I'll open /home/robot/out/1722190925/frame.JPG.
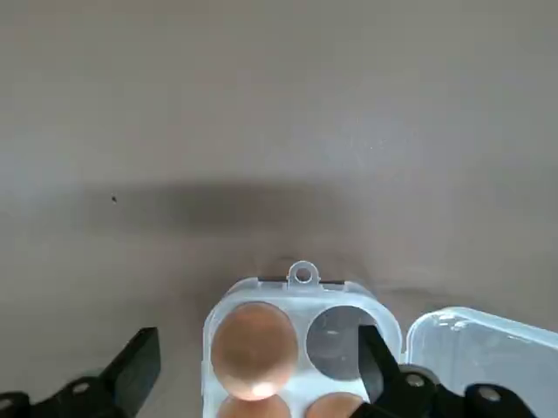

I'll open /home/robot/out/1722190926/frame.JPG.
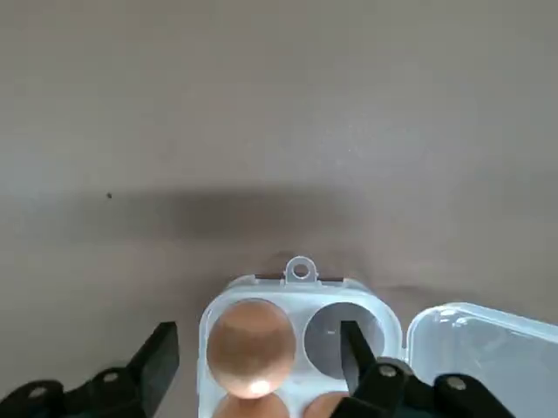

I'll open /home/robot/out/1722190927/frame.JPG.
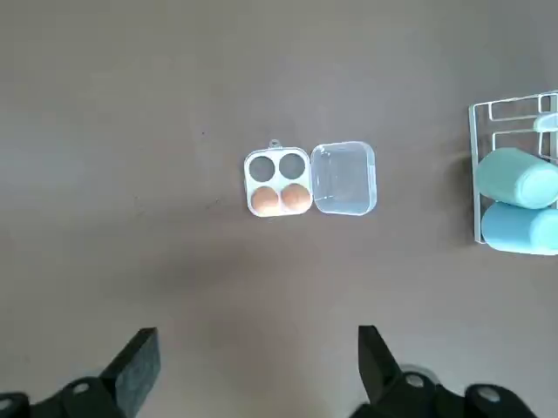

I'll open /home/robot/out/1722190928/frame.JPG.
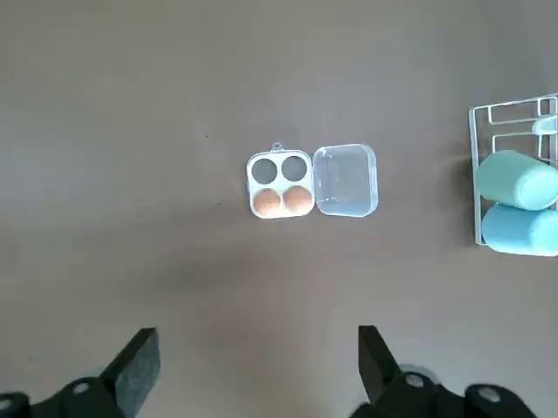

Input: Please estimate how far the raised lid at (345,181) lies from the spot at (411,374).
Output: approximately 428 millimetres
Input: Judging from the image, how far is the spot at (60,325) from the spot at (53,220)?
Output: approximately 185 millimetres
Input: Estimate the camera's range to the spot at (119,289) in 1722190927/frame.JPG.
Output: approximately 575 millimetres
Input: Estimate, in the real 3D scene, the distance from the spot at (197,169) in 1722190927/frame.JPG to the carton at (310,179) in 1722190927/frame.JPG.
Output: approximately 185 millimetres
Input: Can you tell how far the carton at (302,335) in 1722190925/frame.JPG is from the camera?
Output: approximately 179 millimetres
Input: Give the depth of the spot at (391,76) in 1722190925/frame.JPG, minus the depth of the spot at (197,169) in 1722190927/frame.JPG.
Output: -357 millimetres
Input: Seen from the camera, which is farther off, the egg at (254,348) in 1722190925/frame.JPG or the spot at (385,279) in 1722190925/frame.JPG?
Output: the spot at (385,279) in 1722190925/frame.JPG
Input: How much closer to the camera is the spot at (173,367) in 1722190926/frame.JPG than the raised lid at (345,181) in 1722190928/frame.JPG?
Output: 374 millimetres
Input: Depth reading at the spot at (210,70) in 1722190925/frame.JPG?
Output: approximately 196 millimetres
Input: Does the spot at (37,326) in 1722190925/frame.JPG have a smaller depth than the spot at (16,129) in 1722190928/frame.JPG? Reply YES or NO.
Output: YES
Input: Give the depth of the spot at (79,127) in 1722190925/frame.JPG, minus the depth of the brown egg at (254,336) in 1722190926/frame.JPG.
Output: 44 millimetres
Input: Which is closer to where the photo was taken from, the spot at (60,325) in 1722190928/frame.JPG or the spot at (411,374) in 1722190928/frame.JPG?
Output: the spot at (411,374) in 1722190928/frame.JPG
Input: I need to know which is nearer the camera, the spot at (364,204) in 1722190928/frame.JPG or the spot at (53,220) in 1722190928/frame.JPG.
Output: the spot at (364,204) in 1722190928/frame.JPG
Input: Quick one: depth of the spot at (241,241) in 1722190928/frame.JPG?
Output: approximately 573 millimetres
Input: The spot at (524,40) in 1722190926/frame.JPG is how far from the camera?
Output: approximately 189 millimetres
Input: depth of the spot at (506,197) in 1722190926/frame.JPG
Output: approximately 195 millimetres
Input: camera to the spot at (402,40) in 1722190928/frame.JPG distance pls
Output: approximately 530 millimetres
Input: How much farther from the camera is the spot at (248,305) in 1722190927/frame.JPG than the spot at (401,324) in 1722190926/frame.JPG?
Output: 383 millimetres
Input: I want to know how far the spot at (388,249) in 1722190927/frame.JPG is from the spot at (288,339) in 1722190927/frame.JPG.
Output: approximately 235 millimetres
